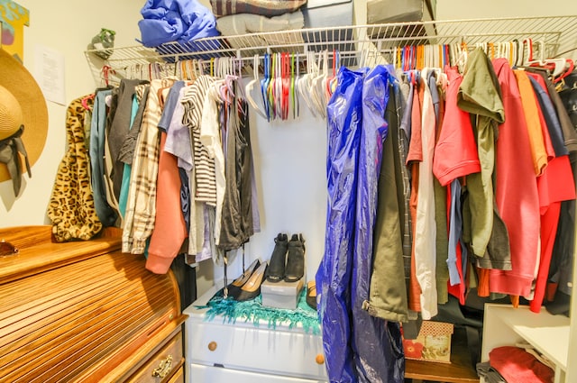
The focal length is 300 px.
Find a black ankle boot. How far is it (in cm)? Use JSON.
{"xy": [295, 259], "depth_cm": 145.3}
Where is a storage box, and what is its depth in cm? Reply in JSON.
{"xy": [430, 342], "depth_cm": 123.8}
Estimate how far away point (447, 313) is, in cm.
118.2
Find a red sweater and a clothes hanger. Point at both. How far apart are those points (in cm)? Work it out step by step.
Red sweater: pixel (515, 190), depth ~ 95.5 cm
Clothes hanger: pixel (266, 85), depth ~ 126.5 cm
Gap across the image ~ 93.9 cm
Depth gap = 126.5 - 95.5 = 31.0 cm
Straight-line distance = sqrt(gap across the image**2 + depth gap**2) = sqrt(93.9**2 + 31.0**2) = 98.9 cm
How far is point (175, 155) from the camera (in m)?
1.158
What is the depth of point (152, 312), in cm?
118.8
